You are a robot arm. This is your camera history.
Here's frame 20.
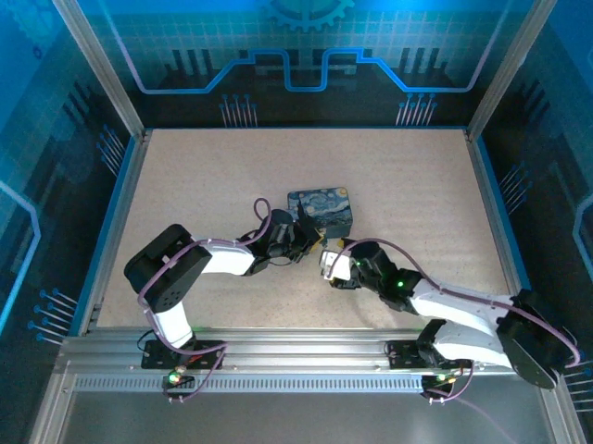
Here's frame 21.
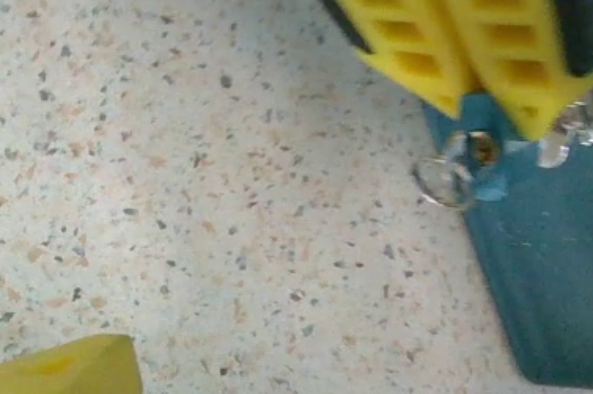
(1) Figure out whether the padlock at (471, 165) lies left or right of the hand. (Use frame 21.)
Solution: Right
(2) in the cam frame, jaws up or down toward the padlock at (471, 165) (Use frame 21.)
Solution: Up
